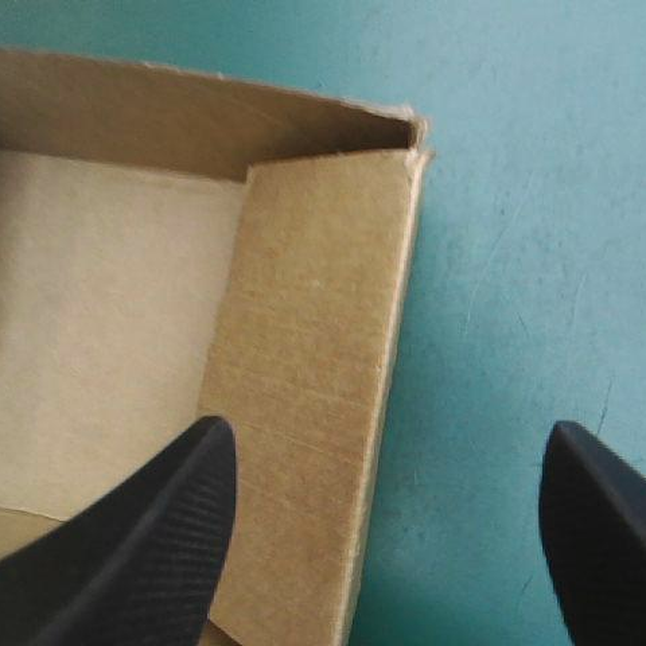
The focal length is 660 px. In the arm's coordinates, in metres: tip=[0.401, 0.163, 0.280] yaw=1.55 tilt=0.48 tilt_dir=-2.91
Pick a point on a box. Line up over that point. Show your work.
Box: at (183, 242)
Going straight down, the gripper lands at: (435, 403)
Gap right in the picture ≈ -0.124 m
Gap up in the picture ≈ 0.075 m
Picture right, in the arm's axes = (cos(yaw), sin(yaw)) = (cos(1.55), sin(1.55)) = (0.021, 1.000)
Picture up, in the arm's axes = (-sin(yaw), cos(yaw)) = (-1.000, 0.021)
Move = gap right × picture right + gap up × picture up = -0.124 × (0.021, 1.000) + 0.075 × (-1.000, 0.021) = (-0.078, -0.122) m
Target = tip + move = (0.401, 0.163) + (-0.078, -0.122) = (0.323, 0.041) m
Length of the move = √((-0.078)² + (-0.122)²) = 0.145 m
Already lined up (within 0.02 m)? 0.145 ≥ 0.02, so no
